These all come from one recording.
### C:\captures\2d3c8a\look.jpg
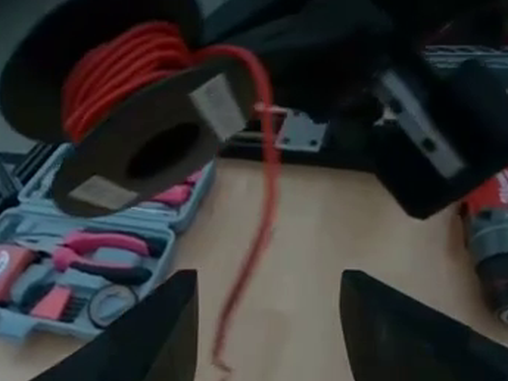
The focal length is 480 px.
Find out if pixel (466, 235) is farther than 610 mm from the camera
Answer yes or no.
no

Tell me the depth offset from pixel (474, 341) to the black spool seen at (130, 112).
48 mm

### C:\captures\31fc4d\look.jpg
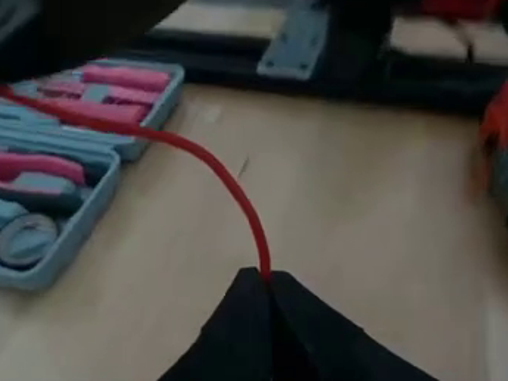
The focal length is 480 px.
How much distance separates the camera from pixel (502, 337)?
262 mm

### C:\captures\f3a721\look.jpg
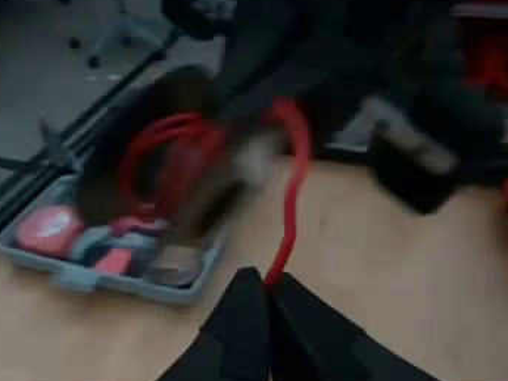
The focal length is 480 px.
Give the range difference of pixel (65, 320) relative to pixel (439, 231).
-93 mm

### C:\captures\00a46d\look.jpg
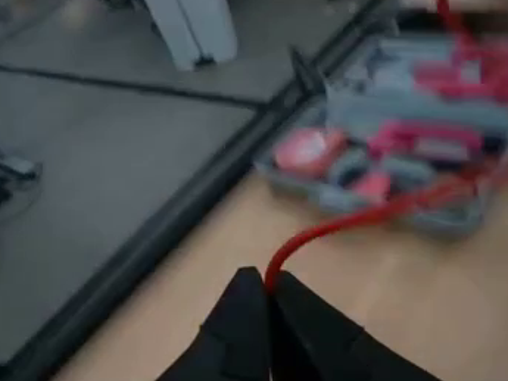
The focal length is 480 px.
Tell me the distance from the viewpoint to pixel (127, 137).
2349 mm

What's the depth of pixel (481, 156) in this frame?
398 mm

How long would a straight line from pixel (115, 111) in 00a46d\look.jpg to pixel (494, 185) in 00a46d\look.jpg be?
2458 mm

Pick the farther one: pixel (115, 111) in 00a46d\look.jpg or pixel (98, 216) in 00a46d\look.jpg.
pixel (115, 111) in 00a46d\look.jpg

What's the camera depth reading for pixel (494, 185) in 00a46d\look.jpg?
378 mm

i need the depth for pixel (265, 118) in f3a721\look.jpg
193 mm

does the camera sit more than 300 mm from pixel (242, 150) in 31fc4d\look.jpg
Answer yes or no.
yes

